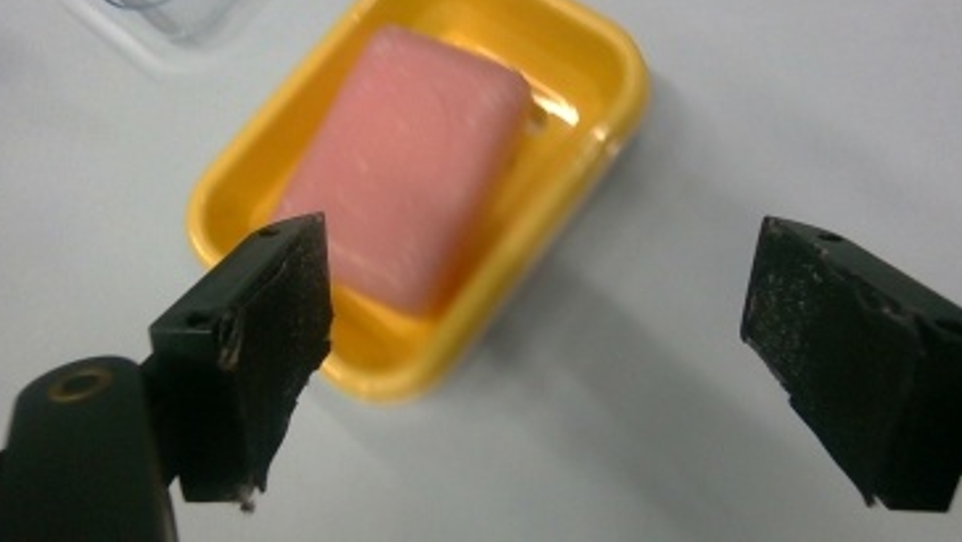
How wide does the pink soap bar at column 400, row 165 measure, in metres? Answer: 0.051 metres
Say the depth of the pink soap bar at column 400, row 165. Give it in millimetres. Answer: 160 millimetres
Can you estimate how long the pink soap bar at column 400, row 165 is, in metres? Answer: 0.075 metres
